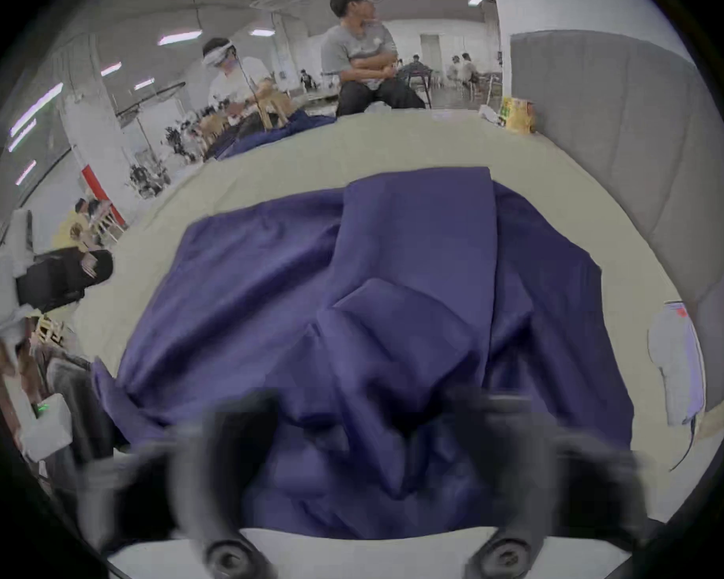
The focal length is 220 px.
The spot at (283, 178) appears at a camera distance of 414mm.
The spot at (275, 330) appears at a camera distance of 194mm.
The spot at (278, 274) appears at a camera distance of 226mm.
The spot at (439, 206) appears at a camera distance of 172mm.
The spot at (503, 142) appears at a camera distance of 394mm.
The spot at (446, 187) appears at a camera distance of 195mm.
